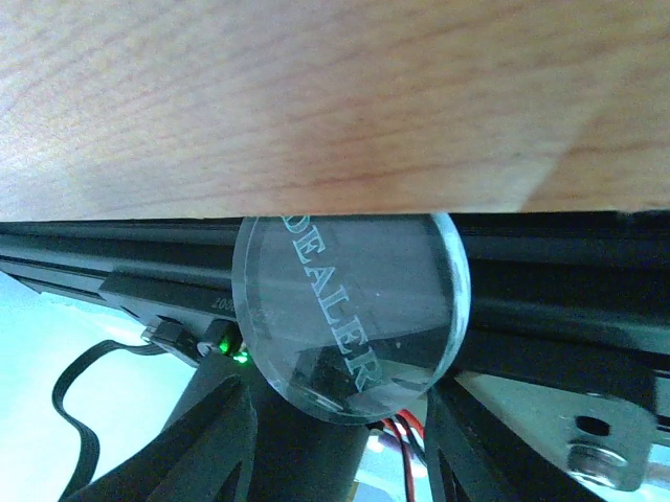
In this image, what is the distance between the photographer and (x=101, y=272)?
0.20 m

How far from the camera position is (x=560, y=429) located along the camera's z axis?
8.9 centimetres

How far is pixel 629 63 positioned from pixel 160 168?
0.249 ft

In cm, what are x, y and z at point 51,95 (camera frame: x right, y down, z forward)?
(-5.3, -2.9, 7.5)

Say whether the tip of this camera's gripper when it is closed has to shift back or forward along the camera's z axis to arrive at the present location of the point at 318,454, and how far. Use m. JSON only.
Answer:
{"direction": "forward", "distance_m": 0.019}

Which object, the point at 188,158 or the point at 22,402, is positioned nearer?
the point at 188,158

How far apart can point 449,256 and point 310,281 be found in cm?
3.2

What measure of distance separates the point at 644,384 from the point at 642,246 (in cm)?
2.4

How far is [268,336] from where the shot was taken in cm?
10.3

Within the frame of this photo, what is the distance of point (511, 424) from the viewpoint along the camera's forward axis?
97 mm

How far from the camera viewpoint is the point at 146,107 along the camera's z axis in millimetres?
67

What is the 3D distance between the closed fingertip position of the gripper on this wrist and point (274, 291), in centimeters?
2.9

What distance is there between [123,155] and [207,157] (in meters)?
0.02

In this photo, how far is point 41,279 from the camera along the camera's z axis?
0.28m

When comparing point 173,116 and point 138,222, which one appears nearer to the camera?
point 173,116

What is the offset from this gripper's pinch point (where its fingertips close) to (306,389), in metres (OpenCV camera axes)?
(-0.008, 0.000, 0.004)

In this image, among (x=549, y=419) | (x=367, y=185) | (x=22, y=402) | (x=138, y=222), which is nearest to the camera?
(x=367, y=185)

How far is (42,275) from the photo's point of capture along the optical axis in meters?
0.27

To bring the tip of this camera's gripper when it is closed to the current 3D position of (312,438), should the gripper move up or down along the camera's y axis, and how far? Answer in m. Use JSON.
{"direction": "down", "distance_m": 0.019}

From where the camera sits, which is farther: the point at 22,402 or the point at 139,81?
the point at 22,402

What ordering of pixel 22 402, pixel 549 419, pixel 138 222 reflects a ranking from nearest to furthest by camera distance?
pixel 549 419 < pixel 138 222 < pixel 22 402

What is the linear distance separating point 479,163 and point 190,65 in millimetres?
40

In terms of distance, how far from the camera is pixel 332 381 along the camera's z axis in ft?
0.32

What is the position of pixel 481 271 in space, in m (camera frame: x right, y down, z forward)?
(0.031, 0.005, 0.088)

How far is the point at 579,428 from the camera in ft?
0.28

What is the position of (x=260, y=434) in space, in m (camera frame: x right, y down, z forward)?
(-0.021, 0.051, 0.112)

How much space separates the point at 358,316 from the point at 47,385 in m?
0.38
